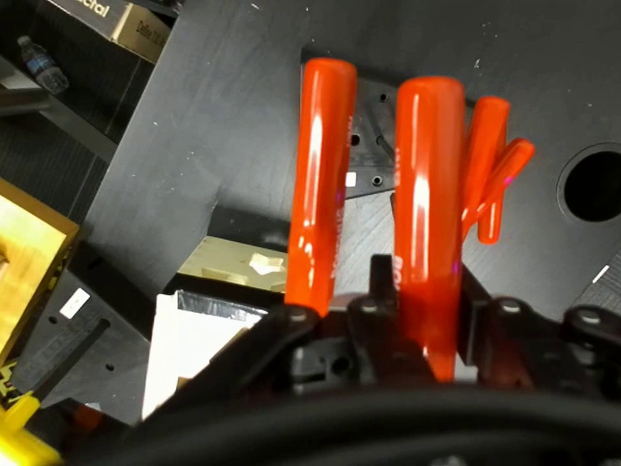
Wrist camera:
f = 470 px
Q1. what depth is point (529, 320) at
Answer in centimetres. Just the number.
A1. 12.1

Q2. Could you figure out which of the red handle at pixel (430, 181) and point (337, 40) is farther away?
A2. point (337, 40)

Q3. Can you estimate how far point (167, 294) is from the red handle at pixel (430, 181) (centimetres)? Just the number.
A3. 30.1

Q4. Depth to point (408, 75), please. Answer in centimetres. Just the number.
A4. 45.5

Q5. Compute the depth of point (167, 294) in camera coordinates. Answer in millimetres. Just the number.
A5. 390

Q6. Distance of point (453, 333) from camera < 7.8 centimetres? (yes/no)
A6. No

